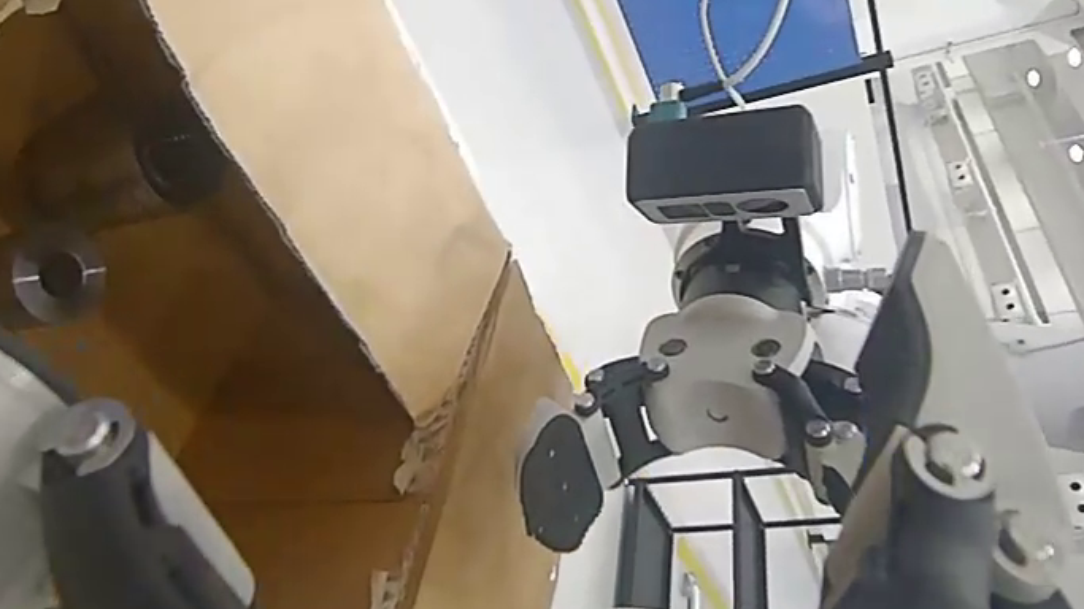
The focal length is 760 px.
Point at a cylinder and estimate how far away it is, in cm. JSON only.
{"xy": [37, 278], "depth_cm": 27.0}
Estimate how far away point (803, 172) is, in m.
0.253
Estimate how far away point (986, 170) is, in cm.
571.7
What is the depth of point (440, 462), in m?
0.306
